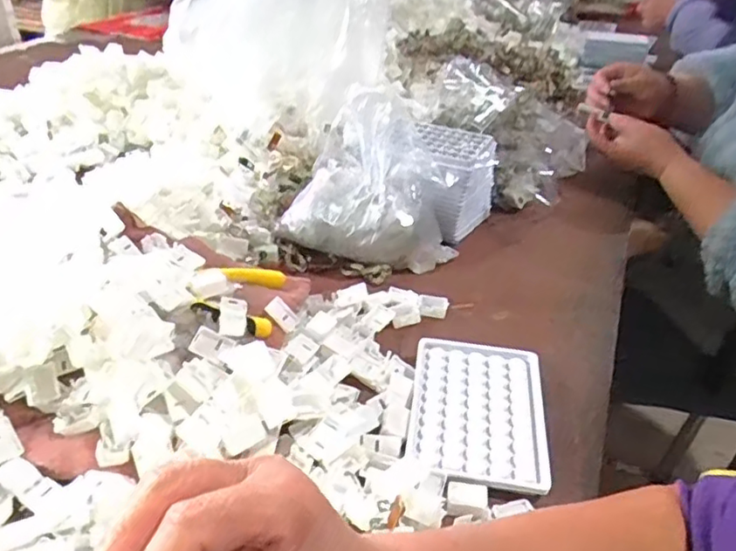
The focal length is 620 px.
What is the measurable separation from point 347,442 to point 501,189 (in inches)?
16.61

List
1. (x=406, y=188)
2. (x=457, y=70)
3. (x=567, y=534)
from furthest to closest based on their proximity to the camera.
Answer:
(x=457, y=70), (x=406, y=188), (x=567, y=534)

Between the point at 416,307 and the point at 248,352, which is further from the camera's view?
the point at 416,307

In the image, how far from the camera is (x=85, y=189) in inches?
28.24

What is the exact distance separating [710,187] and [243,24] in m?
0.635

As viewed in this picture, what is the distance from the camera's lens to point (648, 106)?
979 mm

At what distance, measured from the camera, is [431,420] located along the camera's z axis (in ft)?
1.453

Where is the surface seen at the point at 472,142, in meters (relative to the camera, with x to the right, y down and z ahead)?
(0.114, -0.144, 0.671)

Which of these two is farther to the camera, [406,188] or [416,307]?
[406,188]

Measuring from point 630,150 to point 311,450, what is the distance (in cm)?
61.8

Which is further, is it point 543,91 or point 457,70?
point 543,91

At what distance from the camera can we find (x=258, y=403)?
1.300 ft

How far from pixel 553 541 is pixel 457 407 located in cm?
15.2

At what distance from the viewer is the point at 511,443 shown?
43.1cm

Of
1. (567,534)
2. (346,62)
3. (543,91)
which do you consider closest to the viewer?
(567,534)

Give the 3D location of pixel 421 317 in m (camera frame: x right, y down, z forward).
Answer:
(0.048, 0.037, 0.553)

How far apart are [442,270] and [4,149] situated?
0.585 metres

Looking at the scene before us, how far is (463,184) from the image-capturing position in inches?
25.10

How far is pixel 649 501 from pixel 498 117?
496 millimetres

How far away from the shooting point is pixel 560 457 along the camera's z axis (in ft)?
1.396

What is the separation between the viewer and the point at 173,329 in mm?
440

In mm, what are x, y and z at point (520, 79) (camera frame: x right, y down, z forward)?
(255, -326, 1033)

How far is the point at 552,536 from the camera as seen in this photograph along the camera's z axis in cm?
31.2
